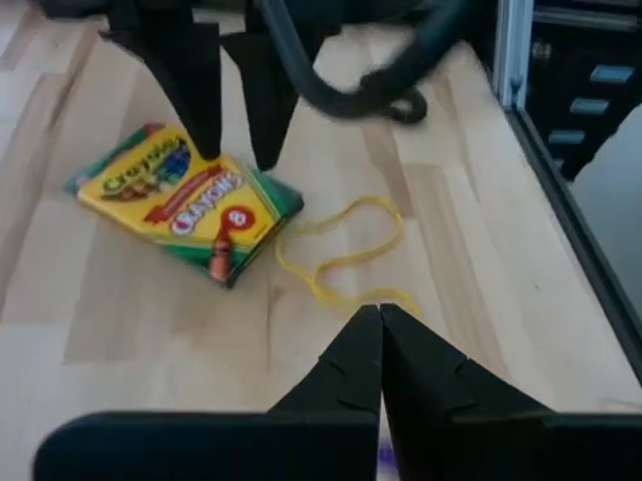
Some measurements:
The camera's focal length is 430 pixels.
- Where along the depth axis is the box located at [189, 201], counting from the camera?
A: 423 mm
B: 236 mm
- B
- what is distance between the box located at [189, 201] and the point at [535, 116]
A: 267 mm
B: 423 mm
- B
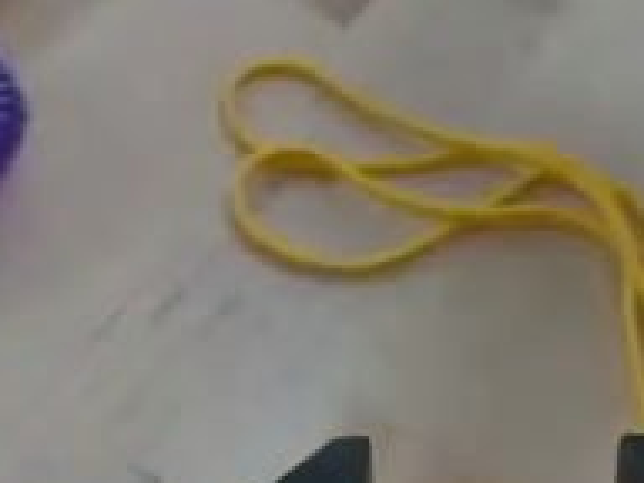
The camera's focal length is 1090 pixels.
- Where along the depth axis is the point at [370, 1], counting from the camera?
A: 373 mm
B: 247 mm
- B
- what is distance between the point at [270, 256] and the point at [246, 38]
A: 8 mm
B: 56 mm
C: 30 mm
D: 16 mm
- B
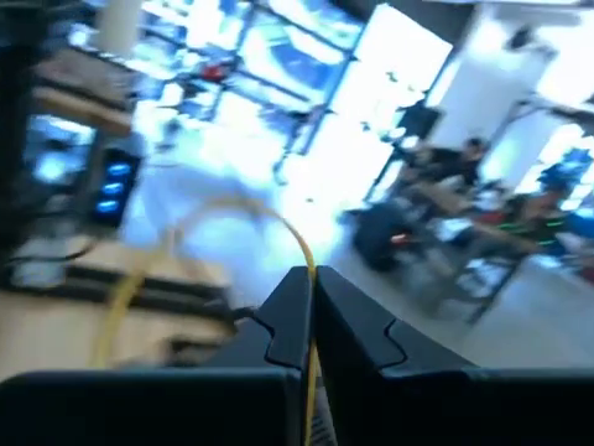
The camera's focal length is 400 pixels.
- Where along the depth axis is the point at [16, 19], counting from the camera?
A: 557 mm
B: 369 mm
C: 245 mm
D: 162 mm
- B
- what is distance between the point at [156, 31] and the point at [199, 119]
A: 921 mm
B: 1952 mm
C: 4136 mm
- A
